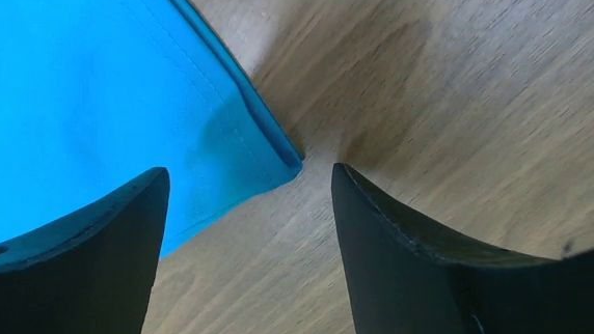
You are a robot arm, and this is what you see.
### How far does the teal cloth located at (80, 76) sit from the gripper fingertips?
The teal cloth located at (80, 76) is 0.084m away.

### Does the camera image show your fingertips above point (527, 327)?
Yes.

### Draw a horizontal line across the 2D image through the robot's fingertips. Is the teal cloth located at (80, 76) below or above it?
The teal cloth located at (80, 76) appears above the robot's fingertips in the 2D image.

